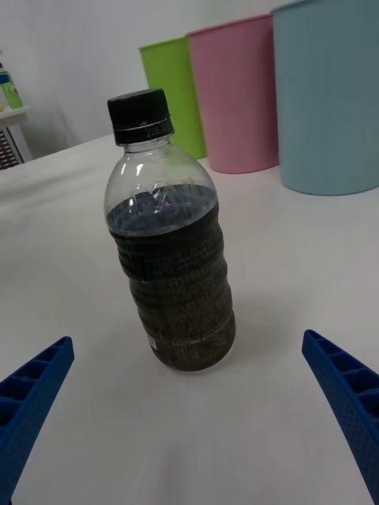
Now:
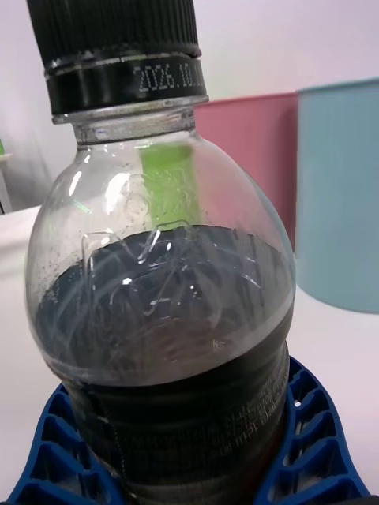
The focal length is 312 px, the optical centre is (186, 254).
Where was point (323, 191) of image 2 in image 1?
[293, 97]
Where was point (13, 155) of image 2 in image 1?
[31, 108]
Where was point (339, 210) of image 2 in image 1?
[305, 111]
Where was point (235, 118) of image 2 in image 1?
[225, 43]
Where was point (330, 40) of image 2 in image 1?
out of view
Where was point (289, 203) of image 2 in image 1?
[277, 116]
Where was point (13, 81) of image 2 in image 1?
[22, 29]
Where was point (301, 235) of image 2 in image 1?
[282, 139]
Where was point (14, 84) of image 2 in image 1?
[23, 32]
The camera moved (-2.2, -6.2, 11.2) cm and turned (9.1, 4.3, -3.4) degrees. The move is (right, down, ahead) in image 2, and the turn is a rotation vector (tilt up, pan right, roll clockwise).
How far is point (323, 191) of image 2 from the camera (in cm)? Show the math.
Same point in image 1: (293, 97)
Lens distortion: small
Corrected for the turn = (293, 97) rotated by (-9.1, -4.3, 3.4) degrees = (269, 163)
Disparity in x = 269 − 323 = -54 px
Pixels from centre = 269 − 186 = 83 px
Depth = (focal length × move right − pixels from centre × move ahead) / disparity = (312 × (-2.2) − 83 × 11.2) / (-54) = (-686.4 − 929.6) / (-54) = -1616 / (-54) = 29.9 cm
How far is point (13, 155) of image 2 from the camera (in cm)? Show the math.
Same point in image 1: (31, 108)
Lens distortion: small
Corrected for the turn = (31, 108) rotated by (-9.1, -4.3, 3.4) degrees = (19, 151)
Disparity in x = 19 − 13 = 6 px, too small to triangulate
Depth ≈ 172.4 cm
